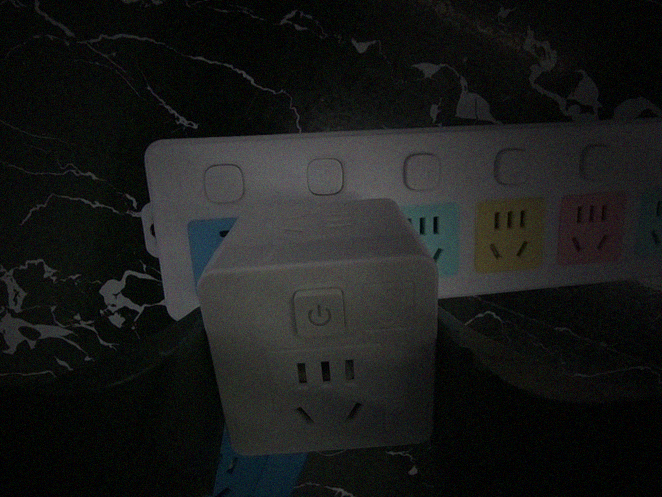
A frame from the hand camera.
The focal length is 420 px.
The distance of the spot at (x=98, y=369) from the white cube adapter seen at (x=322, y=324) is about 5 cm.
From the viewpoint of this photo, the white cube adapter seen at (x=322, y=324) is 10 cm away.
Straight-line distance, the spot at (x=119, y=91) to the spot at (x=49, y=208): 6 cm.
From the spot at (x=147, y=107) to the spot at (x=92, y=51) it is 3 cm.
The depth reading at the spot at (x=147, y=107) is 19 cm.
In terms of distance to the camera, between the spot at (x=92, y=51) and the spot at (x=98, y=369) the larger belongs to the spot at (x=92, y=51).
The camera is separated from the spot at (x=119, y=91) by 19 cm.
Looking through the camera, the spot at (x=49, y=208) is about 19 cm away.
